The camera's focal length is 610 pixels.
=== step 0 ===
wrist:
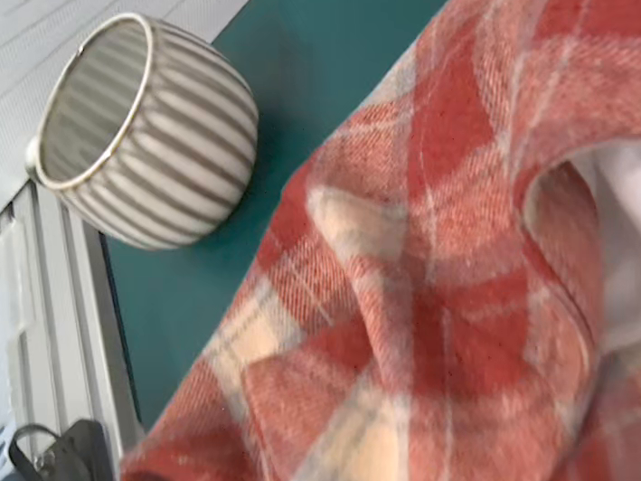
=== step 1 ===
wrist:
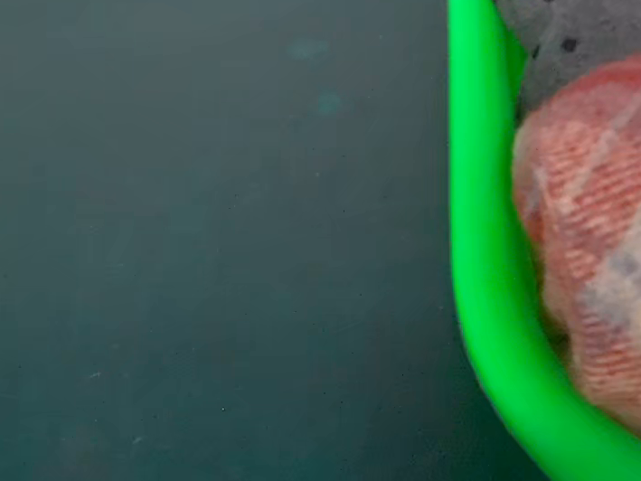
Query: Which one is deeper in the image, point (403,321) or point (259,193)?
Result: Point (259,193)
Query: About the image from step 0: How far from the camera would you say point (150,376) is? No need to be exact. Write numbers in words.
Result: Three hundred thirty-three millimetres
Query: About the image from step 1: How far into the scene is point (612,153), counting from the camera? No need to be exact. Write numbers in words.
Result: One hundred twenty-nine millimetres
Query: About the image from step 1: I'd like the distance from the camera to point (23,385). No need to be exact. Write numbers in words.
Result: Two hundred seventy millimetres
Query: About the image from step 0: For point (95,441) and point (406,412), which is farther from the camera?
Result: Point (95,441)
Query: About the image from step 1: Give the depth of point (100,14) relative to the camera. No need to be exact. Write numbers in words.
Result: Four hundred nineteen millimetres
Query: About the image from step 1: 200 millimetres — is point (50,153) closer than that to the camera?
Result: No
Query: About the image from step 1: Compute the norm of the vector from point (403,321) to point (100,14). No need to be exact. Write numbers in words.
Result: Two hundred ninety-four millimetres
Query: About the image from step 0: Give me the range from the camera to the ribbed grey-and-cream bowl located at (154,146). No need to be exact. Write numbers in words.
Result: Two hundred eighty-two millimetres
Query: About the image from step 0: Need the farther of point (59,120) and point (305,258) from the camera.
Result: Point (59,120)
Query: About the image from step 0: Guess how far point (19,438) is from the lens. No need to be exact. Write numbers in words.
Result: Three hundred forty-nine millimetres
